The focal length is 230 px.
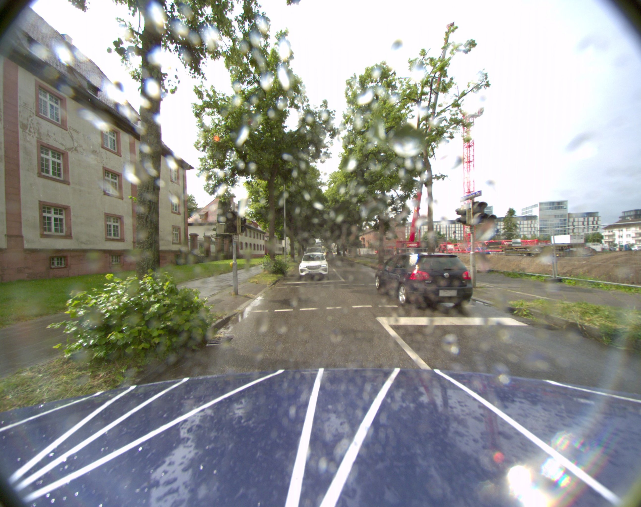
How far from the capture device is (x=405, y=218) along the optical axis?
20039 mm

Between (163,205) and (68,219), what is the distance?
9020 millimetres

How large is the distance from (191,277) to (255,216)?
1273 centimetres

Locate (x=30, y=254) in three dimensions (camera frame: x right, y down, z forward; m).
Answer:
(-15.36, -0.09, 11.88)

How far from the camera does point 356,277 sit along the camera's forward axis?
13454 millimetres

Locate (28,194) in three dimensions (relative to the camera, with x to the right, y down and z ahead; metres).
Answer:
(-15.45, -3.25, 11.86)

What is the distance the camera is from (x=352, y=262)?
2854 cm

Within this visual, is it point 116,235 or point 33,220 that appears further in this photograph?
point 116,235

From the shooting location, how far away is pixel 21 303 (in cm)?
647

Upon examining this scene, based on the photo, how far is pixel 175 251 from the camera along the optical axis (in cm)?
2409

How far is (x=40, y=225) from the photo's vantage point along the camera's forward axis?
12.4m

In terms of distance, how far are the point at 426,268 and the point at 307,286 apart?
21.8ft

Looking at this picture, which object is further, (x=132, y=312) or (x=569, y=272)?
(x=569, y=272)

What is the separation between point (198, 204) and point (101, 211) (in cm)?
5020

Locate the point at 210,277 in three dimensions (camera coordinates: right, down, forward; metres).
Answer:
(-6.54, 1.28, 13.20)

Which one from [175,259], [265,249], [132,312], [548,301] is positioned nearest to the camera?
[132,312]

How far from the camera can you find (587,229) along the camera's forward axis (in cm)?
718

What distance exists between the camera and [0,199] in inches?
425

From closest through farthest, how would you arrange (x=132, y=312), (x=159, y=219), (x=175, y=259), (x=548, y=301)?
(x=132, y=312)
(x=548, y=301)
(x=159, y=219)
(x=175, y=259)

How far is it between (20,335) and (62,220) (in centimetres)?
1381

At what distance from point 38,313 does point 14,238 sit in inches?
407

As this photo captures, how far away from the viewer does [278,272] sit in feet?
47.7

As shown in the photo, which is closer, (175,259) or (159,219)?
(159,219)
